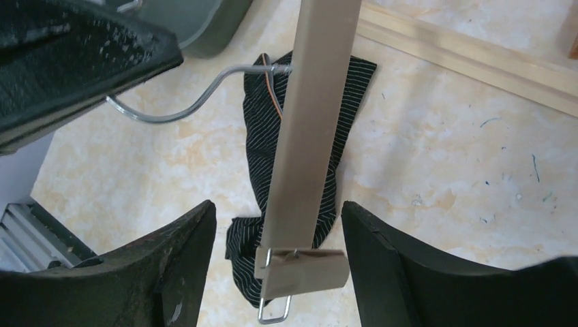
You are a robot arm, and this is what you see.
Input: how far is the black striped underwear in front of gripper along the direction its pointing
Output: About 7.5 in.
Input: Say whether the arm needs to shift left or right to align with the black striped underwear.
Output: Left.
